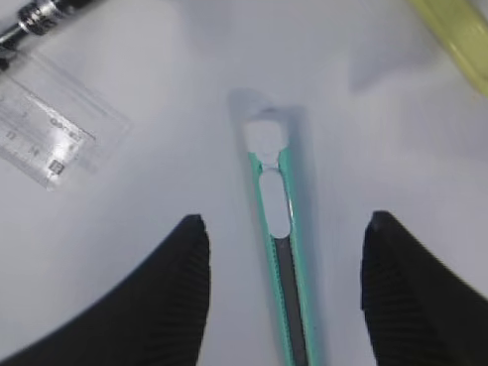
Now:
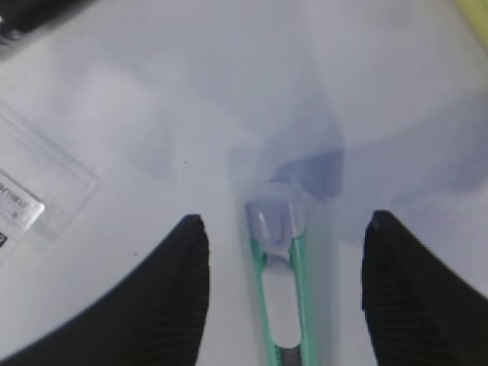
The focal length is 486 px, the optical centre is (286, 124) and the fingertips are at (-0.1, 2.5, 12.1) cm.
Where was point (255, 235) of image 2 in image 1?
[252, 150]
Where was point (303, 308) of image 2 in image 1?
[290, 205]
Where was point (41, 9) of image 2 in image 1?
out of view
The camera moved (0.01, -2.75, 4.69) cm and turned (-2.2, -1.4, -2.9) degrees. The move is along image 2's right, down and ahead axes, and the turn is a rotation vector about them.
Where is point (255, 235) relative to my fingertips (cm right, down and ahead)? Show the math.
In image 1: (252, 150)
Lens distortion: small
With the camera's turn undone = (252, 150) rotated by (2.2, 1.4, 2.9) degrees = (263, 130)
Parallax in y = 130 − 235 = -105 px
Pixels from centre = 130 − 124 = 6 px
Depth = (focal length × move down − pixels from centre × move ahead) / parallax = (486 × (-2.75) − 6 × 4.69) / (-105) = (-1336.5 − 28.14) / (-105) = -1364.64 / (-105) = 13.0 cm
Right of the camera = (x − centre x) × depth / focal length = (255 − 286) × 13.0 / 486 = -0.8 cm
Down from the camera = (y − centre y) × depth / focal length = (235 − 124) × 13.0 / 486 = 3.0 cm
From the fingertips = (right, down, depth) − fingertips = (-0.8, 3.0, 13.0) − (-0.1, 2.5, 12.1) = (-0.7, 0.5, 0.9) cm
Is that point where the fingertips would close? maybe
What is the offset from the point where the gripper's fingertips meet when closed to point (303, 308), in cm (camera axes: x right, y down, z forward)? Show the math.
In image 1: (290, 205)
Lens distortion: small
With the camera's turn undone = (290, 205) rotated by (2.2, 1.4, 2.9) degrees = (298, 186)
Parallax in y = 186 − 308 = -122 px
Pixels from centre = 186 − 124 = 62 px
Depth = (focal length × move down − pixels from centre × move ahead) / parallax = (486 × (-2.75) − 62 × 4.69) / (-122) = (-1336.5 − 290.78) / (-122) = -1627.28 / (-122) = 13.3 cm
Right of the camera = (x − centre x) × depth / focal length = (303 − 286) × 13.3 / 486 = 0.5 cm
Down from the camera = (y − centre y) × depth / focal length = (308 − 124) × 13.3 / 486 = 5.0 cm
From the fingertips = (right, down, depth) − fingertips = (0.5, 5.0, 13.3) − (-0.1, 2.5, 12.1) = (0.6, 2.5, 1.2) cm
Is that point where the fingertips would close? no
